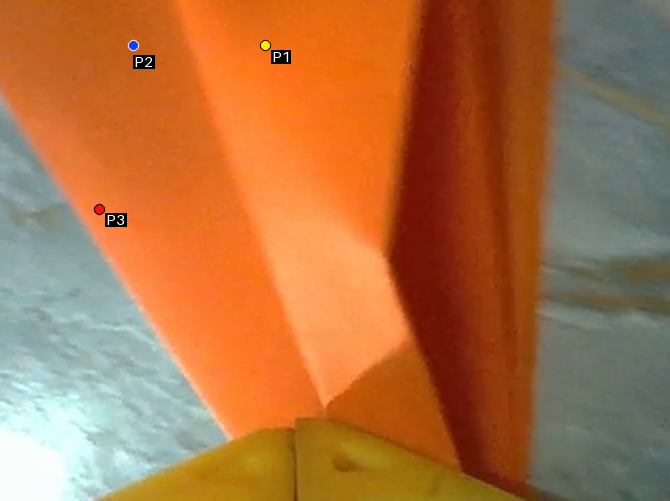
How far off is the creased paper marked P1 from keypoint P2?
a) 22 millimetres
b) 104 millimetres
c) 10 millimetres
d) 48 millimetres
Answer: a)
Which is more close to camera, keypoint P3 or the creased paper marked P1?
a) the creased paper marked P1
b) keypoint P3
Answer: a)
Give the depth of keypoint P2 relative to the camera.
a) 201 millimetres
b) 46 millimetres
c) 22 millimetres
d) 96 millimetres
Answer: d)
